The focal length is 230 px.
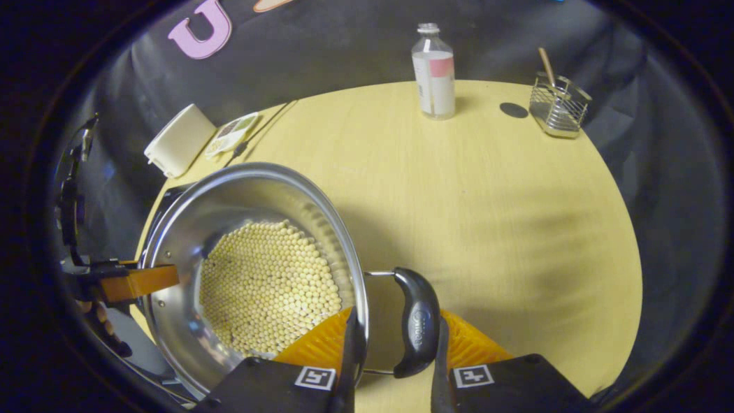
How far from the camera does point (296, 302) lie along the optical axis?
0.686ft

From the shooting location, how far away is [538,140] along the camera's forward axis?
254 mm

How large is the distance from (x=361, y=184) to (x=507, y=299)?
22.3 cm

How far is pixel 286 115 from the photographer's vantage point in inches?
18.07

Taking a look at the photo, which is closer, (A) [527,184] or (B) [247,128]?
(A) [527,184]

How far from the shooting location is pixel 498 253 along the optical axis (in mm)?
188

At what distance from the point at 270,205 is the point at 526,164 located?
1.043 ft

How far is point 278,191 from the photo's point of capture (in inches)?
8.12

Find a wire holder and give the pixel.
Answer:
[558,103]

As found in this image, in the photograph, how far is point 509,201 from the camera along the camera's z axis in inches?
8.43

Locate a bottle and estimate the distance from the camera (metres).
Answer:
[433, 73], 0.260 metres

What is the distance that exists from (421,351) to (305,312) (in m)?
0.139

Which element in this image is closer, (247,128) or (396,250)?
(396,250)

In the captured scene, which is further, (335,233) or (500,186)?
(500,186)

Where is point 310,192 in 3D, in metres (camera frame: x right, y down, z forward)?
(-0.045, -0.013, 0.174)

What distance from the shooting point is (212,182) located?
0.688 feet

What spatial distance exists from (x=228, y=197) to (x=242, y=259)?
8.8 centimetres

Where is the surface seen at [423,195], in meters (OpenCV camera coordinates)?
(0.064, -0.015, 0.247)

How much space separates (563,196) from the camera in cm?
19.9
